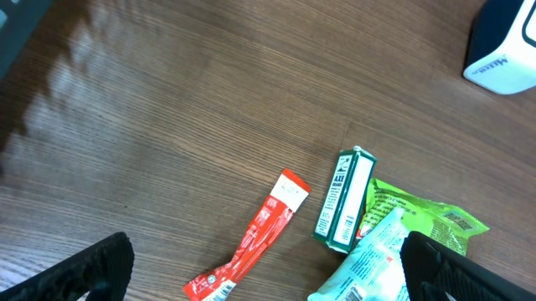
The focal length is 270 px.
How far away is the green box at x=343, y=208 from the hand's fingertips?
Options: 17.2 cm | 8.0 cm | 3.8 cm
17.2 cm

